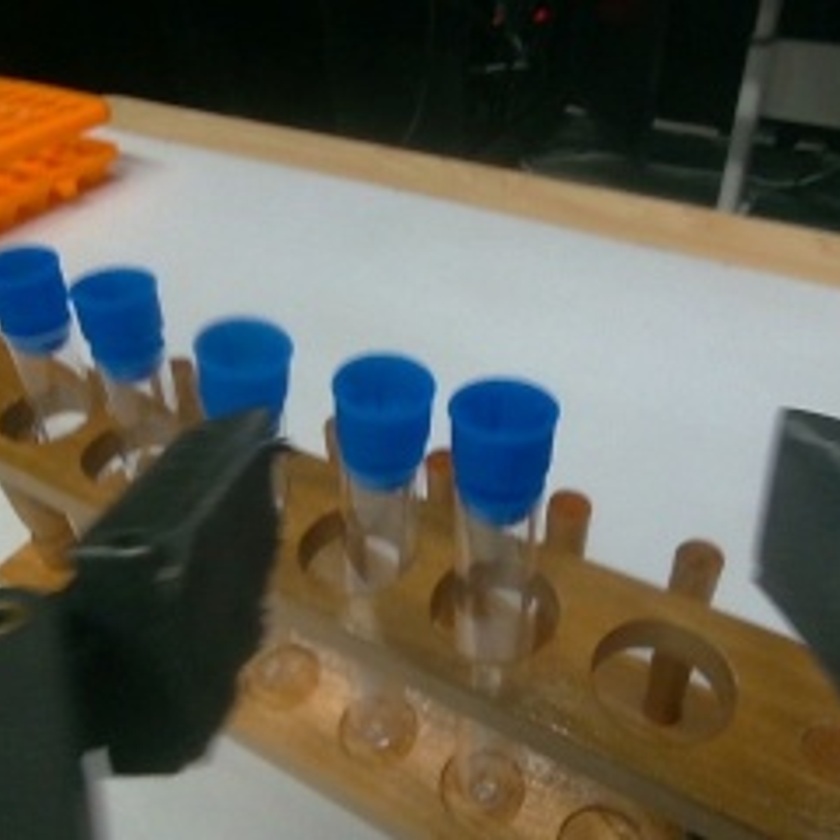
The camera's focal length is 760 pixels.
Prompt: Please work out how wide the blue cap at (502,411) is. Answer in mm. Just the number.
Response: 14

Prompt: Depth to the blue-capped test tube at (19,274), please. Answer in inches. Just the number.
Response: 6.0

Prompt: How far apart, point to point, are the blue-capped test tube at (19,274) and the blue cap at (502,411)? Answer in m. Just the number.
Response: 0.106

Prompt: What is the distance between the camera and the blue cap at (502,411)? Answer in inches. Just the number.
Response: 4.6

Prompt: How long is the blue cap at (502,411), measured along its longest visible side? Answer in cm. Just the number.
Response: 2.2

